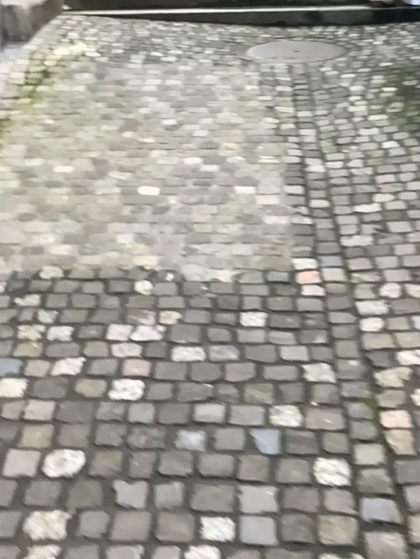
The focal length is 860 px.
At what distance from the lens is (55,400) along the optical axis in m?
2.40

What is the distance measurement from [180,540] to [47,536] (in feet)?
0.99

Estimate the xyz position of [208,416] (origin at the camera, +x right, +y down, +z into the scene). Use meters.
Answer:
(0.00, 0.38, 2.34)

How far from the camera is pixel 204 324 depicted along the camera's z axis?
2.77 m

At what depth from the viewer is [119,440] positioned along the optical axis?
225 centimetres

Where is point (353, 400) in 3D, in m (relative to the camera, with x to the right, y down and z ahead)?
(0.40, 0.34, 2.41)

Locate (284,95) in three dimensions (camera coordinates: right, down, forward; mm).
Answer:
(422, -1041, 4876)

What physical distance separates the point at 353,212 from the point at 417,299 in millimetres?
764

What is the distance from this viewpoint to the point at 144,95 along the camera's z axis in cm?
499

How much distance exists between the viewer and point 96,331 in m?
2.72

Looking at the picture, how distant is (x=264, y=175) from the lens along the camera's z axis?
12.9 feet

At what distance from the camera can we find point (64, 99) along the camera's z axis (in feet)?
16.4

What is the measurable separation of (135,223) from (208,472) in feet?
5.04

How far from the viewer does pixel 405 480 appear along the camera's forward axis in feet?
6.93

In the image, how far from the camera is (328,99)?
15.6 feet
